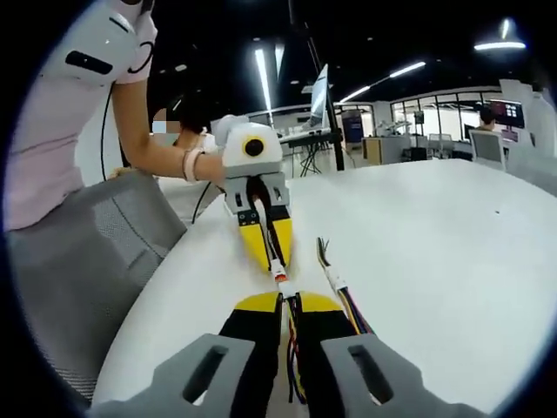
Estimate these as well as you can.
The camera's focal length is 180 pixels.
Between point (241, 201) and point (377, 144), how far is it? I need it in m. Tell me briefly.
~4.872 m
How far does the camera sit from point (197, 265)? I need it in m. Tell me briefly.
0.225 m or so.
Depth reading at point (378, 153)? I need it in m. Tell me briefly.
Around 4.133 m.
In this image, which is closer: point (303, 286) or point (377, 144)? Answer in a sentence.
Point (303, 286) is closest.
point (156, 257) vs point (241, 201), which is further away
Answer in a sentence.
Point (156, 257) is the more distant one.
Find the depth of point (157, 329). I need it in m. Tell me briefly.
0.121 m, roughly.
I'm wondering how far point (156, 257) is from point (378, 153). I need it in m. Answer in a sentence.
My estimate is 4.959 m.
